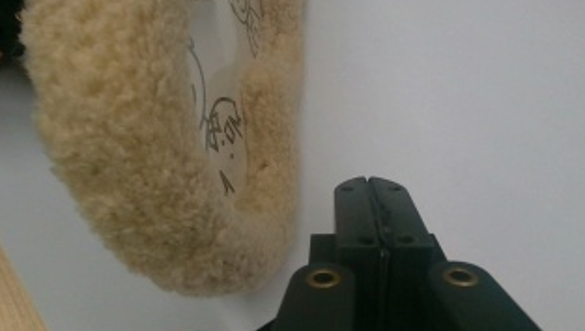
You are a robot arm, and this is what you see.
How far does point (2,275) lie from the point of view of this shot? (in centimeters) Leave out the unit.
18.5
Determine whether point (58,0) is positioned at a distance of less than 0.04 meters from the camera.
no
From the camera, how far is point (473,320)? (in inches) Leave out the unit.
2.3
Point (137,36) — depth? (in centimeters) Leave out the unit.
8.1
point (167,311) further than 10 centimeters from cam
yes
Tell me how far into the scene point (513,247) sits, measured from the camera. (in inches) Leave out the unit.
7.4
